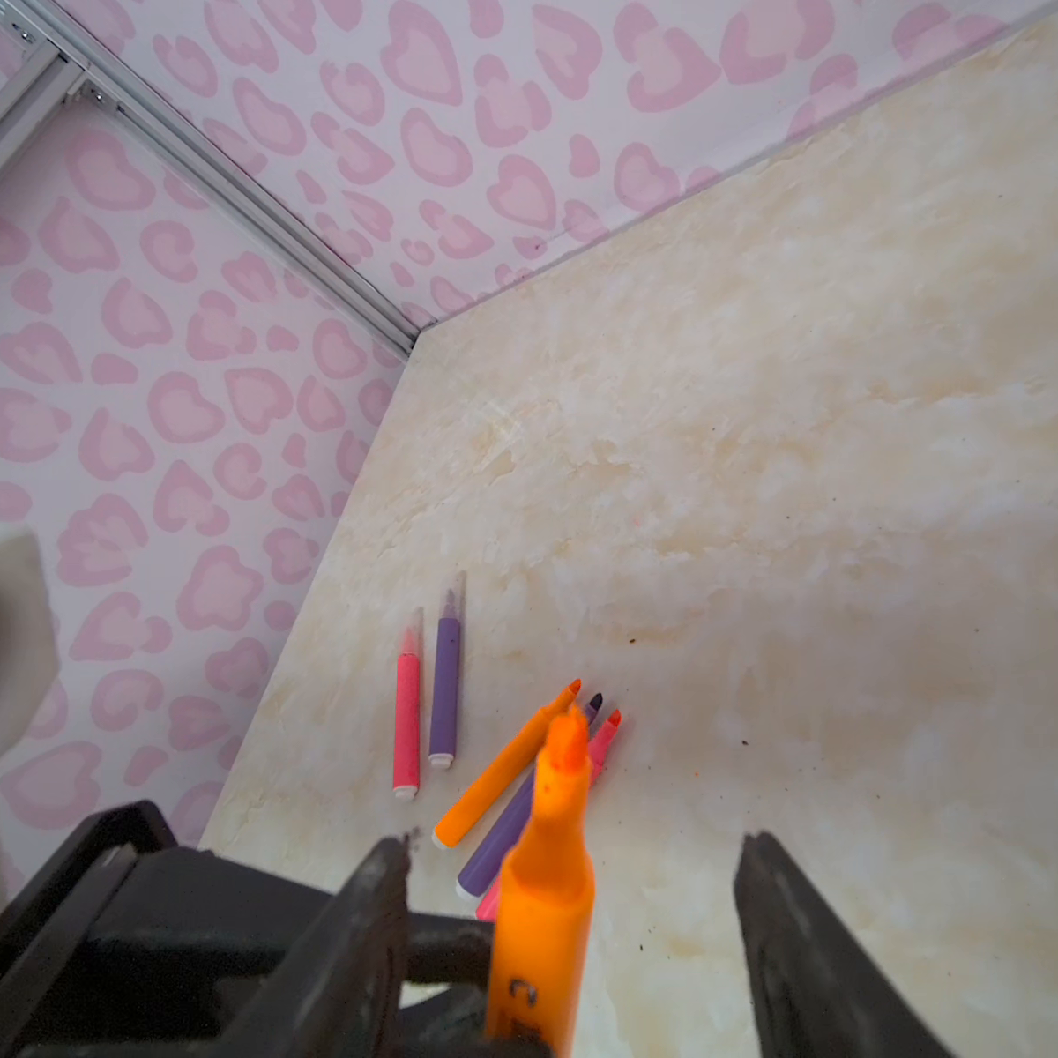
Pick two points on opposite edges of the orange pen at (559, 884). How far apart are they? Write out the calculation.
Actual size ≈ 1.4 cm
Edges: (501, 878), (594, 888)
Size in pixels = √((594 − 501)² + (888 − 878)²) = 94 px
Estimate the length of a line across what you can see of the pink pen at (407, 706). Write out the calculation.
Actual size ≈ 12.6 cm
Edges: (405, 799), (409, 623)
Size in pixels = √((409 − 405)² + (799 − 623)²) = 176 px
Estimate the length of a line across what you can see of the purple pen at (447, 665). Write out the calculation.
Actual size ≈ 13.2 cm
Edges: (441, 769), (452, 581)
Size in pixels = √((452 − 441)² + (769 − 581)²) = 188 px
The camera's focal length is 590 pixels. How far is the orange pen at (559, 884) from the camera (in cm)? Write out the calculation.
Distance = focal length × actual size / size in pixels = 590 × 1.4 / 94 = 8.8 cm
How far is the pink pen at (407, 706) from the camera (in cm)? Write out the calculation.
Distance = focal length × actual size / size in pixels = 590 × 12.6 / 176 = 42.2 cm
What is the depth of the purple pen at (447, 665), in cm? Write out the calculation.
Distance = focal length × actual size / size in pixels = 590 × 13.2 / 188 = 41.4 cm
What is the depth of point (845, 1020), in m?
0.06
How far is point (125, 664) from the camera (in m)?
0.59
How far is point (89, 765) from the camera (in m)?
0.57
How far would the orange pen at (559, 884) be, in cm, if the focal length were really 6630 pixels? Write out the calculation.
Distance = focal length × actual size / size in pixels = 6630 × 1.4 / 94 = 98.7 cm
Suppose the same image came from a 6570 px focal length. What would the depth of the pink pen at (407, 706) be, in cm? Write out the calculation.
Distance = focal length × actual size / size in pixels = 6570 × 12.6 / 176 = 470.4 cm
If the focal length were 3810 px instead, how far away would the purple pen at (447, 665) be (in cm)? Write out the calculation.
Distance = focal length × actual size / size in pixels = 3810 × 13.2 / 188 = 267.5 cm
